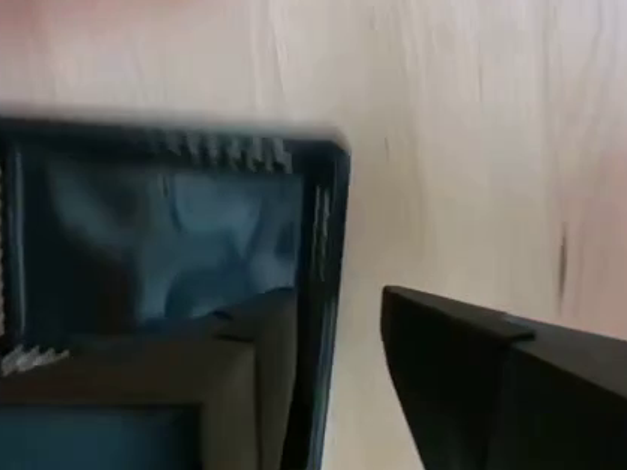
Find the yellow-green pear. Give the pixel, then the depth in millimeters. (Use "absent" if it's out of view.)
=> absent
Locate a black basket with one point. (Use "absent" if it's out of view.)
=> x=96, y=243
